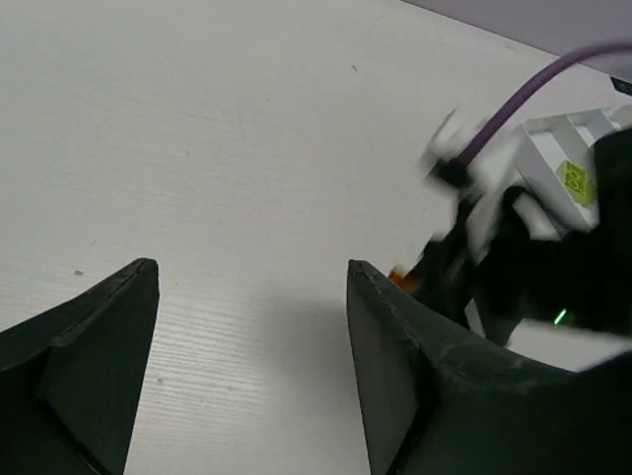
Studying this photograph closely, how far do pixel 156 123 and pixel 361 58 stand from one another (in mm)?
290

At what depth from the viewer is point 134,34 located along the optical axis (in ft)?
1.683

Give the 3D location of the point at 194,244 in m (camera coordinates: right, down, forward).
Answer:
(-0.106, 0.006, 0.438)

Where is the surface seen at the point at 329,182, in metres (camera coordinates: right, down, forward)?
(0.012, -0.056, 0.528)

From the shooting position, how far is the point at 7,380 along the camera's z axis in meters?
0.064

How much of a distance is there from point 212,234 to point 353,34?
0.359 m

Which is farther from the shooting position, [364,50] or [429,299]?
[364,50]

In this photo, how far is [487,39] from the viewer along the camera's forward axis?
772 millimetres

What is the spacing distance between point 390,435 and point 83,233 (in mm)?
371

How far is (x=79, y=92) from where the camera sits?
1.500 ft

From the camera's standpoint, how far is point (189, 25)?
550 millimetres

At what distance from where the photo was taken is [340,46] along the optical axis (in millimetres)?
634

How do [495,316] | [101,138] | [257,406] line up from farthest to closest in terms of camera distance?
[101,138] > [257,406] > [495,316]

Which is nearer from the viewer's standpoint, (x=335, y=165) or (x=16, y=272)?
(x=16, y=272)

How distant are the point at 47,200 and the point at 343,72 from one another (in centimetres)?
37.0

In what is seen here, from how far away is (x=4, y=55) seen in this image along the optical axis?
442mm

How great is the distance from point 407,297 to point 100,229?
1.166 ft

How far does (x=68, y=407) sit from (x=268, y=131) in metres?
0.466

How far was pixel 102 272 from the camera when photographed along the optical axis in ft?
1.298

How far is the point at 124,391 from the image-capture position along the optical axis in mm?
115

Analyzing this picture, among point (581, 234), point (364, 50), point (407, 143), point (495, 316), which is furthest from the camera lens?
point (364, 50)

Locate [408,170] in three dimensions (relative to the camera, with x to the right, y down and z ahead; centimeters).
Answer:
(10.2, -7.5, 58.2)

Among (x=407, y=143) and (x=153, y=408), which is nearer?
(x=153, y=408)
